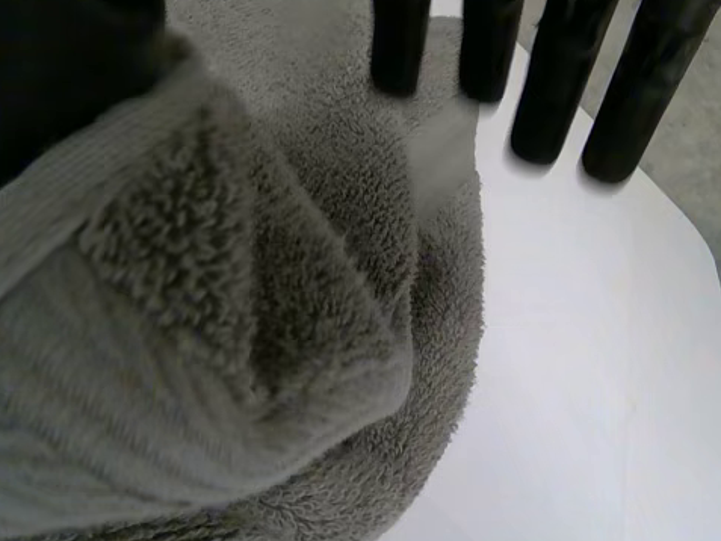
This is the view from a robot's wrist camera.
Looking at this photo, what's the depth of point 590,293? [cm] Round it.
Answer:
~32 cm
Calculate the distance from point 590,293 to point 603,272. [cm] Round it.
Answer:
~4 cm
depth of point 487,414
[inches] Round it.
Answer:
~8 in
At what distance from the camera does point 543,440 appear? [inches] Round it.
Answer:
~9 in
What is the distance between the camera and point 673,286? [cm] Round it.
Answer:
~43 cm
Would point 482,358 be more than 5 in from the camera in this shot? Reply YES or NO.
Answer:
YES
